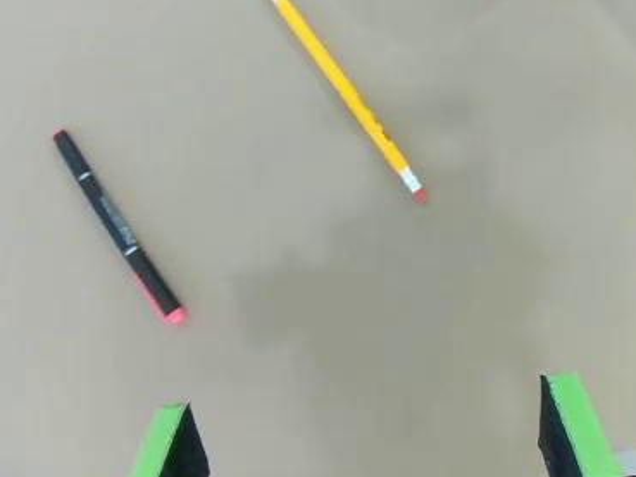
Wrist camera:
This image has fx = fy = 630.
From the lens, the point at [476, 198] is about 33.3 centimetres away.
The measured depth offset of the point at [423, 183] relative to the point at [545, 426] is 20.8 centimetres.
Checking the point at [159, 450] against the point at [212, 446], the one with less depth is the point at [159, 450].
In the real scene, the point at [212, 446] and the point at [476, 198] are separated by 21.5 centimetres, point to point.
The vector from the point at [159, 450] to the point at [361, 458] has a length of 25.3 centimetres.
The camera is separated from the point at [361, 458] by 35.4 centimetres.
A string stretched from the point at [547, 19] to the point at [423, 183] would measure 11.8 centimetres.
